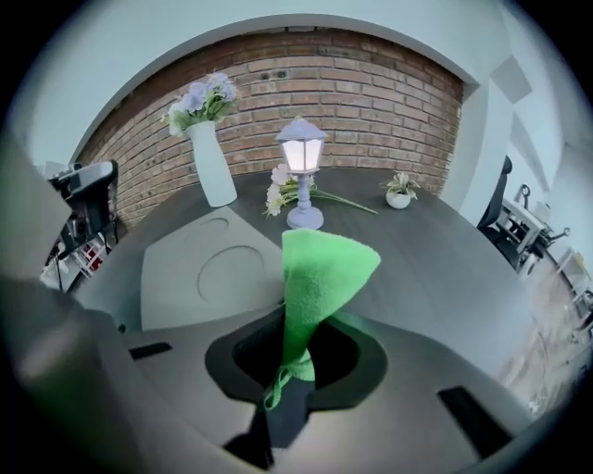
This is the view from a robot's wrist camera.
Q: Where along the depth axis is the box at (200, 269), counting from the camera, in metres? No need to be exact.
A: I'd say 0.14 metres.
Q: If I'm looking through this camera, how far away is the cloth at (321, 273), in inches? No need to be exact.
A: 3 inches.
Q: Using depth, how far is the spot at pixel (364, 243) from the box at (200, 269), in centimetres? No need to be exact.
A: Best guess: 25 centimetres.
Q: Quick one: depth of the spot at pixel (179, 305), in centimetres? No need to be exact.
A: 11 centimetres or so.
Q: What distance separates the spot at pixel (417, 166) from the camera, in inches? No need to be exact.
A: That's 24 inches.
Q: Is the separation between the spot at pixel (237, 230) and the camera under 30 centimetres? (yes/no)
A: yes
